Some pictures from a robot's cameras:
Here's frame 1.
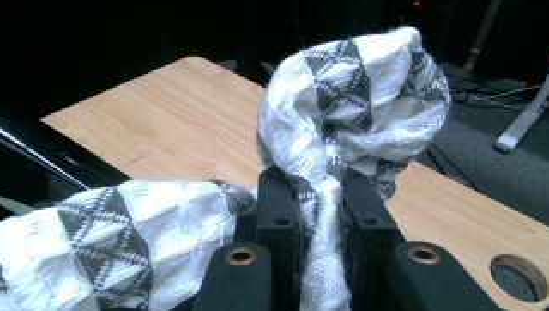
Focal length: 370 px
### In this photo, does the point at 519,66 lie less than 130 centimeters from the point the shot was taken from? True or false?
False.

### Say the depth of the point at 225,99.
54 centimeters.

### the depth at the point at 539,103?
163 centimeters.

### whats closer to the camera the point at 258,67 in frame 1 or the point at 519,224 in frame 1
The point at 519,224 in frame 1.

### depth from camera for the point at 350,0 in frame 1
142 centimeters.

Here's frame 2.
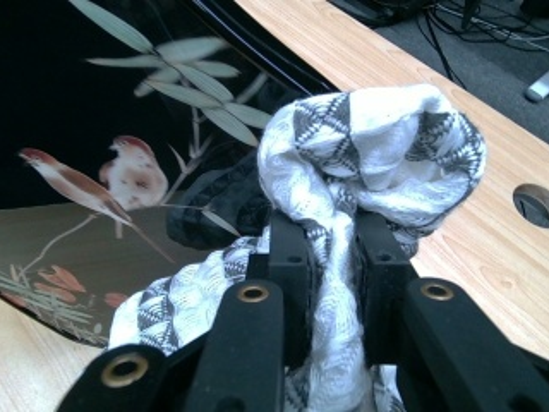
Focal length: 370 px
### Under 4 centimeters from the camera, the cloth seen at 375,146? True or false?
False.

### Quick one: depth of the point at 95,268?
18 centimeters.

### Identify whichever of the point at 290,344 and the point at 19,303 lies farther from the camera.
The point at 19,303.

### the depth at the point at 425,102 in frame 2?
8 centimeters.

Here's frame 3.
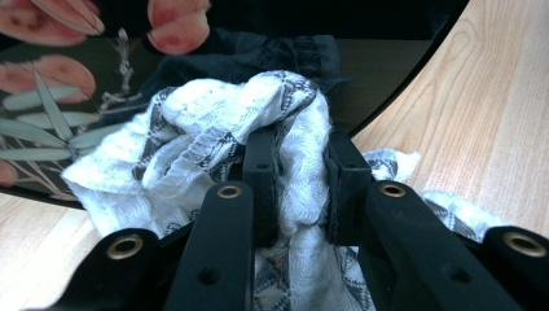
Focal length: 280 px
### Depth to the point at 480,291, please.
5 centimeters.

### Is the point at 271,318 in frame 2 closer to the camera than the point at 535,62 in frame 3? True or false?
True.

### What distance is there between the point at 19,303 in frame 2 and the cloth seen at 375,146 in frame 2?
23 centimeters.

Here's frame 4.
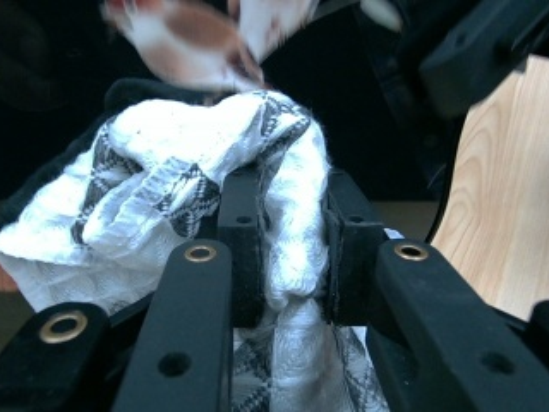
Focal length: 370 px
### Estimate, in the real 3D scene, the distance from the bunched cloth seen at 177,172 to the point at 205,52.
3 centimeters.

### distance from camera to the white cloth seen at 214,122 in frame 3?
9 centimeters.

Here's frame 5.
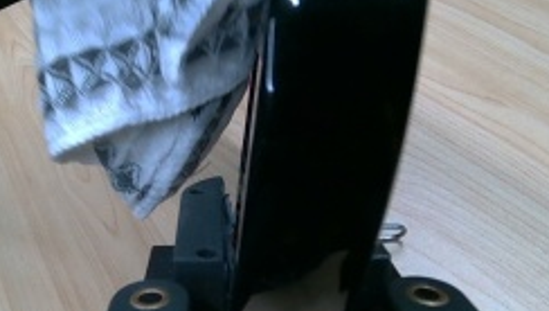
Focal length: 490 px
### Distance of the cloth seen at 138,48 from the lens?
14 centimeters.

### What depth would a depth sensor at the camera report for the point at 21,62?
39 centimeters.

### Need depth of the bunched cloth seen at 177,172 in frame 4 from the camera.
9 centimeters.

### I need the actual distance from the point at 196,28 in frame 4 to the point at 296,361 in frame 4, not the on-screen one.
8 centimeters.

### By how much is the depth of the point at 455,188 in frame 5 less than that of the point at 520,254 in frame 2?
4 centimeters.

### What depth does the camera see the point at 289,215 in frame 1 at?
8 centimeters.

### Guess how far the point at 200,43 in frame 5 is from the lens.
13 centimeters.

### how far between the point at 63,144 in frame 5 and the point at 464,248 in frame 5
19 centimeters.

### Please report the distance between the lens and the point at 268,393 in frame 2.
5 centimeters.

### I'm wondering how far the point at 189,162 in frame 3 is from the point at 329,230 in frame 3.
5 centimeters.

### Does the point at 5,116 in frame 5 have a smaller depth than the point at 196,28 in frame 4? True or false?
False.

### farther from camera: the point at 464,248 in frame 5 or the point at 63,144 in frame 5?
The point at 464,248 in frame 5.

